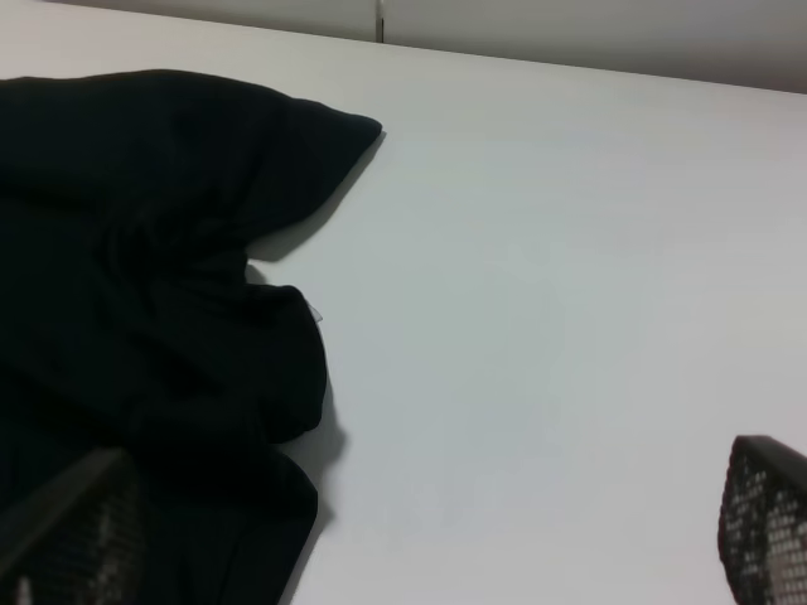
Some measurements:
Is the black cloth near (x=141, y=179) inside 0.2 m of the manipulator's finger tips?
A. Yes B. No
B
